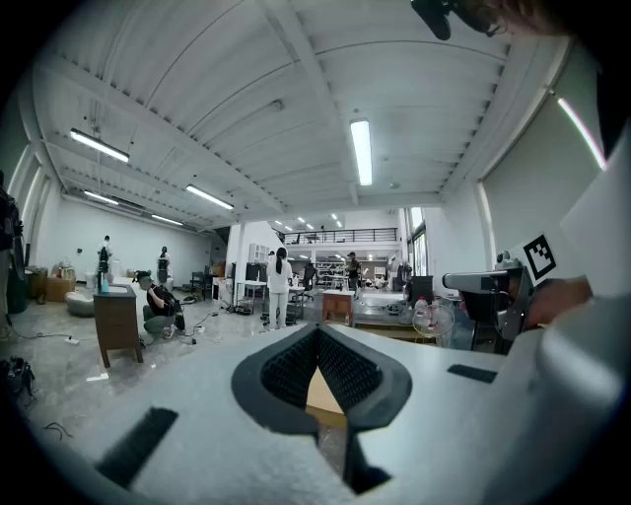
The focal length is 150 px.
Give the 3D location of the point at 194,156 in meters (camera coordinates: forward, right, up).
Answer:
(1.618, -1.812, 1.398)

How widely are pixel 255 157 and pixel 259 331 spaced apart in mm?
3044

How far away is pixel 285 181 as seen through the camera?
110.44 inches

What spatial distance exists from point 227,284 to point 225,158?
3.497 metres

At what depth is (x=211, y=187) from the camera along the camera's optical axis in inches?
113.60

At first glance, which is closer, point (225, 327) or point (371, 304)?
point (225, 327)

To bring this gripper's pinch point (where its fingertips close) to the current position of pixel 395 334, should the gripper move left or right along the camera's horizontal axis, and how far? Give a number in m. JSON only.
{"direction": "right", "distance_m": 1.396}

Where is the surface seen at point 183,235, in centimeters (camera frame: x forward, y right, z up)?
(486.5, -541.4, 60.1)

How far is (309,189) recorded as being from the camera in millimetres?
3106

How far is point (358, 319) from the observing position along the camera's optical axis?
9.621ft

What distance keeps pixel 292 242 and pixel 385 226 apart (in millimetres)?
4722

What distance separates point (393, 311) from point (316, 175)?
325.3cm

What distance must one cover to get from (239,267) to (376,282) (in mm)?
6147

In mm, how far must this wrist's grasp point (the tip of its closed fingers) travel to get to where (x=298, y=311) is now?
3688

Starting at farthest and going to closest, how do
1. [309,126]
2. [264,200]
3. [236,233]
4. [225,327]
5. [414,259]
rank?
[414,259], [236,233], [264,200], [225,327], [309,126]

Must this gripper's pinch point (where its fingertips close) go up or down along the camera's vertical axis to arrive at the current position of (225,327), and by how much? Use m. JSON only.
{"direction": "down", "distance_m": 1.427}

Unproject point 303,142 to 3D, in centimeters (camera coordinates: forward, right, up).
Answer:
(181.2, -18.5, 151.0)

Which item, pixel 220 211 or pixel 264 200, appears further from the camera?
pixel 220 211

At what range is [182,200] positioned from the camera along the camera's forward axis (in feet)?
10.678

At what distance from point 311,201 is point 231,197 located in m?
2.096

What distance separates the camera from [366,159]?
1.647m

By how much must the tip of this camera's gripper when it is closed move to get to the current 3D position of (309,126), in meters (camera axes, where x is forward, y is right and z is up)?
(1.430, -0.099, 1.597)

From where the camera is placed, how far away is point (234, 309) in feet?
11.115

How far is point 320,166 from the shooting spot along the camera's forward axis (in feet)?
7.592

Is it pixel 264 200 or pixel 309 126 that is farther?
pixel 264 200

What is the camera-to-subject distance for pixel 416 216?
549.1 cm

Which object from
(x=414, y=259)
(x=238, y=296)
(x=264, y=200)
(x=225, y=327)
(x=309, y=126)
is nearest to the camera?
(x=309, y=126)
